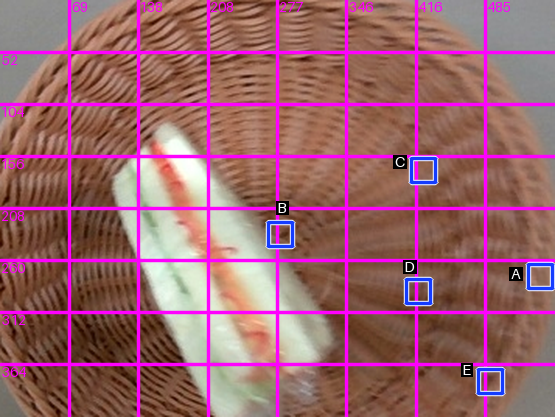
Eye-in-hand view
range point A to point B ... 14 cm.
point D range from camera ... 35 cm.
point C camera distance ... 34 cm.
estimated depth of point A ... 30 cm.
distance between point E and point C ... 12 cm.
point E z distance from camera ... 32 cm.
